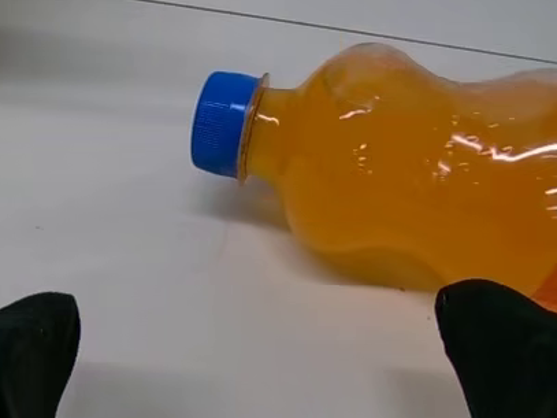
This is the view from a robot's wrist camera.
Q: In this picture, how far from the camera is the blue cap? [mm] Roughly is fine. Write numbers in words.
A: One hundred forty-five millimetres.
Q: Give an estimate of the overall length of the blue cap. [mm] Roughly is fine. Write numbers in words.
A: Twenty-eight millimetres.
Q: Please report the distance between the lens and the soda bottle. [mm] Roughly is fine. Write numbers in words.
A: One hundred twenty-eight millimetres.
